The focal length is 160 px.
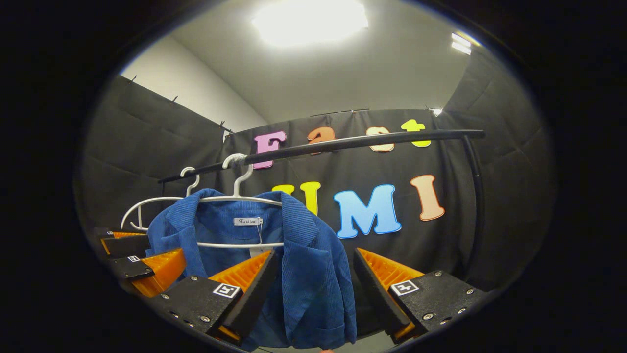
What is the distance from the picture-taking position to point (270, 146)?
1089mm

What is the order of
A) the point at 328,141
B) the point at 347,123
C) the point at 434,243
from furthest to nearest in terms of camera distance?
1. the point at 347,123
2. the point at 434,243
3. the point at 328,141

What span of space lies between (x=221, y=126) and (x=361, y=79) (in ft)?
6.35

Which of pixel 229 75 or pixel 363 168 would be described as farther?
pixel 229 75

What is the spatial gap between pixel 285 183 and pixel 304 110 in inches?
79.72

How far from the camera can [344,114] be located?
42.11 inches

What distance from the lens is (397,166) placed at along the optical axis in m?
0.83

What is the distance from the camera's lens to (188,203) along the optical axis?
188mm

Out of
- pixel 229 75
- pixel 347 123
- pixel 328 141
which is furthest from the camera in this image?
pixel 229 75

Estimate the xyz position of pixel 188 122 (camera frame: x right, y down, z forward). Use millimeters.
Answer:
(-999, -515, 863)

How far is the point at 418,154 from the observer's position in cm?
81.7

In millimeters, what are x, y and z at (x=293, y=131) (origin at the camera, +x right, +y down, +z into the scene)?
(-160, -413, 1111)

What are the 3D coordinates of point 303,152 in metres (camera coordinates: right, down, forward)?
(-0.017, -0.048, 0.239)

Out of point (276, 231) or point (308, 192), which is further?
point (308, 192)

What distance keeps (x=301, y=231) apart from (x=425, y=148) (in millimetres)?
989

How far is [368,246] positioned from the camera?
716mm

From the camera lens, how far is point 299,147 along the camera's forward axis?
238mm

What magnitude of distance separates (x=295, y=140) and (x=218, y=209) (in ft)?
2.98

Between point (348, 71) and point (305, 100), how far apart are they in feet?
2.95

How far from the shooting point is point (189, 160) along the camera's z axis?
0.86 metres

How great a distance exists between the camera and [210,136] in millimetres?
1095

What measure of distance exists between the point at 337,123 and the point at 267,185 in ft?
2.25

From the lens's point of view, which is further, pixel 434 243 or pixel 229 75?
pixel 229 75
